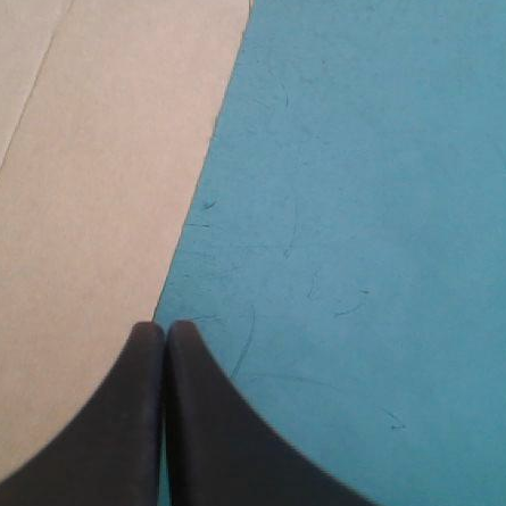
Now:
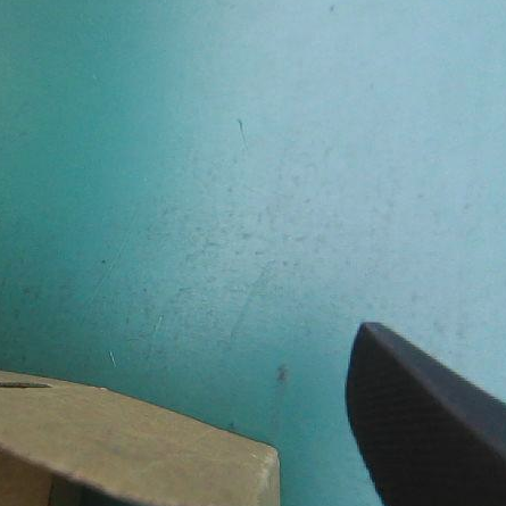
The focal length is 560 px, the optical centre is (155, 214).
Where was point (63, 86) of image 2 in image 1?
out of view
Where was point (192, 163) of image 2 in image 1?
out of view
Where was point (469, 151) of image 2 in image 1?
out of view
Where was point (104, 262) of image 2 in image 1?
out of view
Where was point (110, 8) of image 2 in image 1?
out of view
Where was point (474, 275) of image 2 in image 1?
out of view
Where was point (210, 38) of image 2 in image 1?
out of view
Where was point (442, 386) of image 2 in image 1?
on the gripper
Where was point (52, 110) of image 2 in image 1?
out of view
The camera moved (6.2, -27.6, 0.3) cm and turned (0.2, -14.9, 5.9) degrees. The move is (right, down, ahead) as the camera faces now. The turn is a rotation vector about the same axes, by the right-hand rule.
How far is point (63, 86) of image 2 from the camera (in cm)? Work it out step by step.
In image 1: out of view, so can't triangulate
Depth by eye ~ 37.5 cm
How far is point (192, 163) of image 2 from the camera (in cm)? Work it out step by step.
In image 1: out of view, so can't triangulate
Depth by eye ~ 34.1 cm
